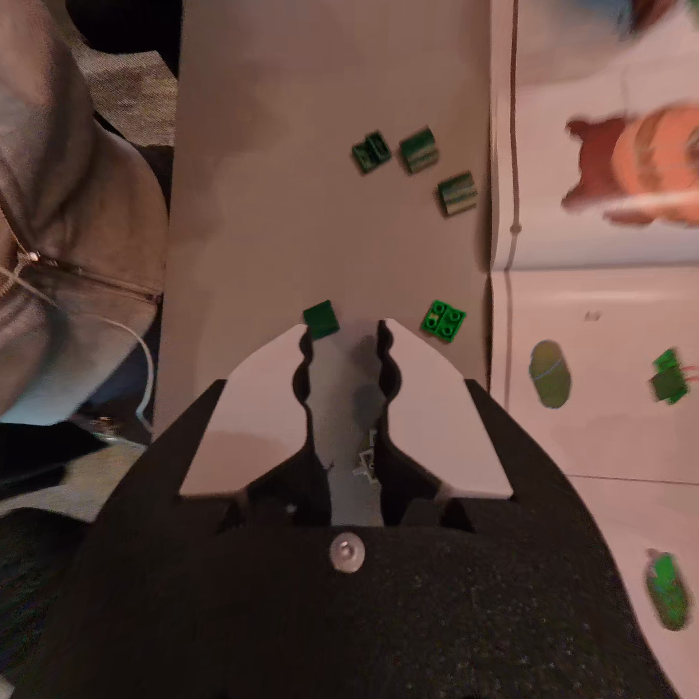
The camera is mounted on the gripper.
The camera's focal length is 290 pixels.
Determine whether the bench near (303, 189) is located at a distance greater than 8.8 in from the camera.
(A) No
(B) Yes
A
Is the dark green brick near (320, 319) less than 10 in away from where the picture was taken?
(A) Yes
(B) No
A
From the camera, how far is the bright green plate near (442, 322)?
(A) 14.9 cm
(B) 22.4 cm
A
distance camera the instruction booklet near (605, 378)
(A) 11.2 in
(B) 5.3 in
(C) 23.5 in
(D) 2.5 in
B
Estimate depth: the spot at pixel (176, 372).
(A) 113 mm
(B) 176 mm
B
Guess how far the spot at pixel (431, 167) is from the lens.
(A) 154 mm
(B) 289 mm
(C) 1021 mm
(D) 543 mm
A
